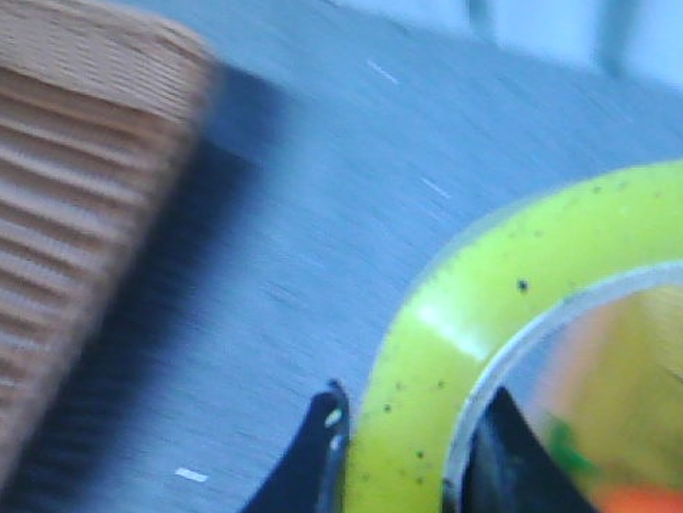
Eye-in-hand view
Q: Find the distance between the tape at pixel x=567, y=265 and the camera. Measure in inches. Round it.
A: 3
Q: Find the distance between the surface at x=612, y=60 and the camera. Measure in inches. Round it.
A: 18
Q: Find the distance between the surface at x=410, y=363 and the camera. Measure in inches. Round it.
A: 3
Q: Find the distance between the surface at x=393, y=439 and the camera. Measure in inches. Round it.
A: 3
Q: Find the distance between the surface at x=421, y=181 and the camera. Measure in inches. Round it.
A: 17
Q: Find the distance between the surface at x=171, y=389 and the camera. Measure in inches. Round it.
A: 16
